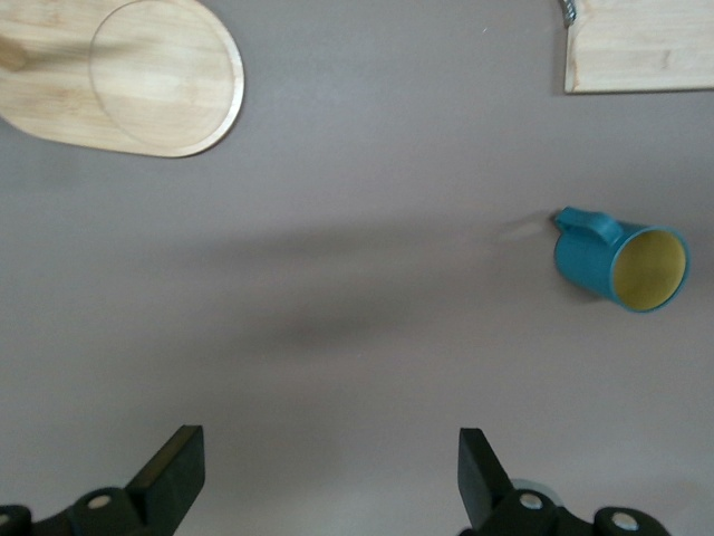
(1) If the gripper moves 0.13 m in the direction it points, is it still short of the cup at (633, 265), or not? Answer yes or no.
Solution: yes
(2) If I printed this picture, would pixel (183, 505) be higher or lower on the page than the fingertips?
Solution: lower
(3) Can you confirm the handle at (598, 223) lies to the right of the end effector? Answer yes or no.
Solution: yes
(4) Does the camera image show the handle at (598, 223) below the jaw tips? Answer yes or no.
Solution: no
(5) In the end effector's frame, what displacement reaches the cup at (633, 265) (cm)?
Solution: right: 29, then up: 5, then forward: 28
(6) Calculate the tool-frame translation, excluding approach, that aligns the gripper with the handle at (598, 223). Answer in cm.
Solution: right: 22, then up: 9
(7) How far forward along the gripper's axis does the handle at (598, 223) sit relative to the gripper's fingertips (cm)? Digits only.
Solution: 23
